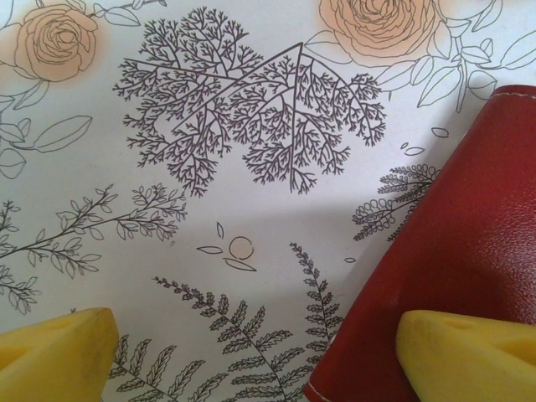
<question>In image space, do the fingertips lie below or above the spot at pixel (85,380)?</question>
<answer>above</answer>
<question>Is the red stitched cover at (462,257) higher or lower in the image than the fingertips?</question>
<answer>higher</answer>
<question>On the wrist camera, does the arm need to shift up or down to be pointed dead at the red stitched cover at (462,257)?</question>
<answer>up</answer>
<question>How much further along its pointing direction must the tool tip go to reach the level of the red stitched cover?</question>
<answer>0.6cm</answer>
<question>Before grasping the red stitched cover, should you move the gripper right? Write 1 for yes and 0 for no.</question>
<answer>1</answer>
